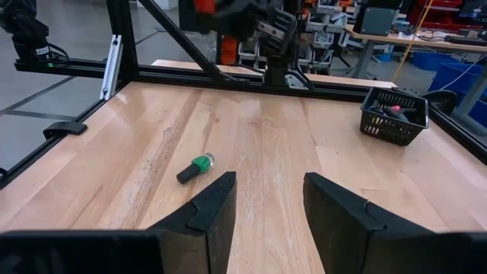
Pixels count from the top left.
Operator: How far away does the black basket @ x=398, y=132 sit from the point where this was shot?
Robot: ~44.1 cm
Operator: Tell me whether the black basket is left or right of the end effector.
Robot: right
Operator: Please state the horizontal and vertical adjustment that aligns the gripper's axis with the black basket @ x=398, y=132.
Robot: right by 26.4 cm, then down by 8.8 cm
